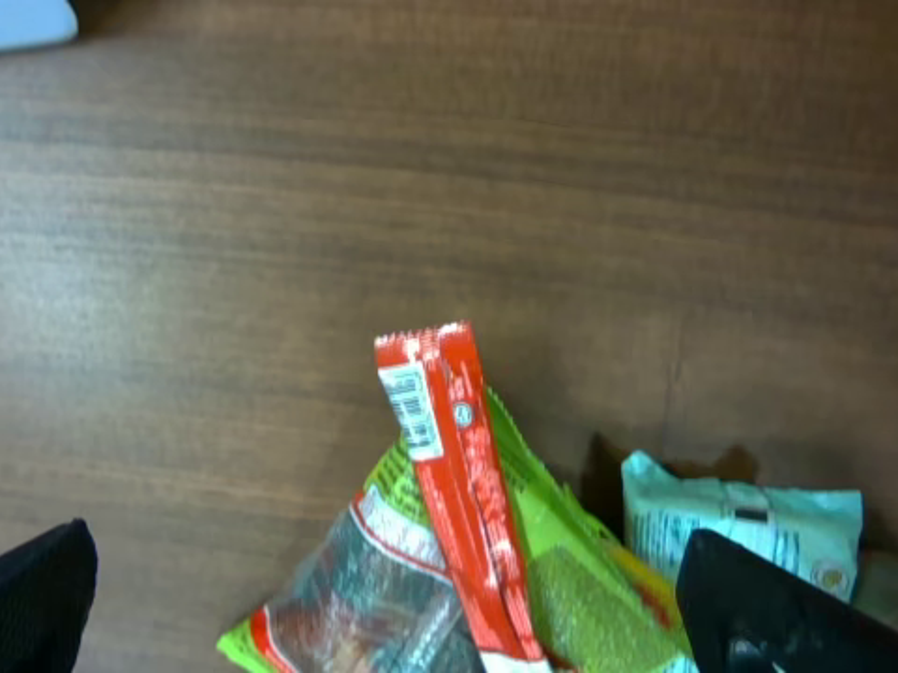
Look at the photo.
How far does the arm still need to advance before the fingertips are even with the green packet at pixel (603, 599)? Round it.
Something like 8 cm.
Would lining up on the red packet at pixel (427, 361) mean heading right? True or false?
true
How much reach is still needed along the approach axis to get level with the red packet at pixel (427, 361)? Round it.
Around 11 cm forward.
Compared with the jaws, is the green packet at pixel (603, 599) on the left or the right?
Right!
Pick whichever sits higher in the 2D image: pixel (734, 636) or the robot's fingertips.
In the 2D image, the robot's fingertips appear higher than pixel (734, 636).
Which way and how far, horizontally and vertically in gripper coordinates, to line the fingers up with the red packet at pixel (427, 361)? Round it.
Move 1 cm right and 2 cm down.
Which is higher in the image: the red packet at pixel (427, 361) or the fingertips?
The red packet at pixel (427, 361) is higher in the image.
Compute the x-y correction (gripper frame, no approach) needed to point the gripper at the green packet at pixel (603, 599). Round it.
Go 8 cm right and 10 cm down.
